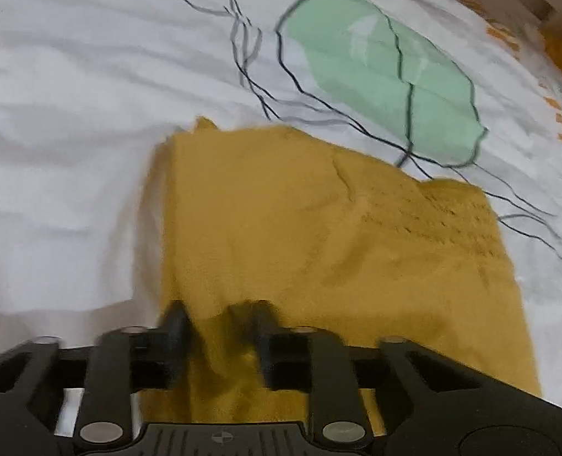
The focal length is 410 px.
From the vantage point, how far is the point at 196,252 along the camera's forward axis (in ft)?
0.52

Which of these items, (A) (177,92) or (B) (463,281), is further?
(A) (177,92)

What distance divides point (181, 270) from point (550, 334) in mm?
293

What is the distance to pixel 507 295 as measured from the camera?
0.22 m

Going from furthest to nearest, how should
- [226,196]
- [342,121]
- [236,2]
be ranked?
[236,2]
[342,121]
[226,196]

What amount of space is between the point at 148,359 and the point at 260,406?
0.06 meters

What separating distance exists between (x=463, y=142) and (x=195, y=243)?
12.29 inches

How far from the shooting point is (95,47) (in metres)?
0.23

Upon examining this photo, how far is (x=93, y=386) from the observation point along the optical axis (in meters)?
0.07

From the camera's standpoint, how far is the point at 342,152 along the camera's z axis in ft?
0.73

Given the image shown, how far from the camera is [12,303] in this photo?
13.1 cm

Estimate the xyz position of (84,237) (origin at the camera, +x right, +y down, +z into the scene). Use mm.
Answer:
(-82, 4, 159)

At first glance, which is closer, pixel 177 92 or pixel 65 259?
pixel 65 259

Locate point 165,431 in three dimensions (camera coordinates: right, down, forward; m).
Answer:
(-0.018, 0.034, 0.061)

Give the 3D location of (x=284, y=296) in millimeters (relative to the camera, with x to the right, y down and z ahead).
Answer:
(1, 26, 158)

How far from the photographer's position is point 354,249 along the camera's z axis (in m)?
0.18

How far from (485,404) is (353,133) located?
247mm

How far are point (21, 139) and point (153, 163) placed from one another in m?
0.07

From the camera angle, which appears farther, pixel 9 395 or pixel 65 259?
pixel 65 259

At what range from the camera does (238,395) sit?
5.22 inches

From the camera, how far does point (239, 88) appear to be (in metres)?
0.27

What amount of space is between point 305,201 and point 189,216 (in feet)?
0.18

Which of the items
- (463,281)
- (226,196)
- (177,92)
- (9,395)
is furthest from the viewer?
(177,92)
